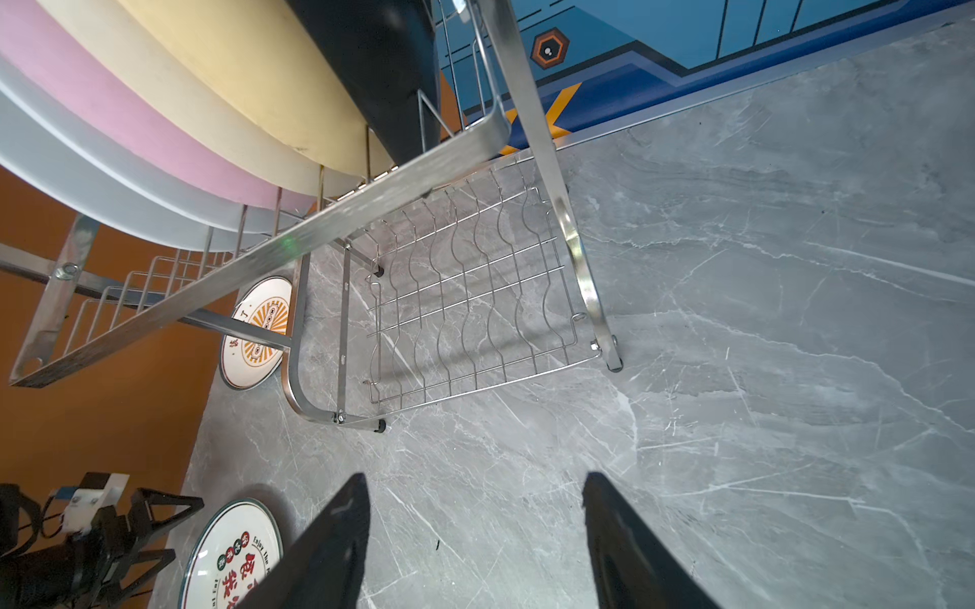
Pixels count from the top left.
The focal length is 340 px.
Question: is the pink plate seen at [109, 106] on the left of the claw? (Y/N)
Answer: Y

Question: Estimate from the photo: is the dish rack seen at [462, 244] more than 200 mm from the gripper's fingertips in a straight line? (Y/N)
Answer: Y

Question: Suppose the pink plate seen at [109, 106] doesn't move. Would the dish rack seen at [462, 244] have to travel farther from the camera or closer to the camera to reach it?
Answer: Closer

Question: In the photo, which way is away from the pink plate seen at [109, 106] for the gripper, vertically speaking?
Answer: Down

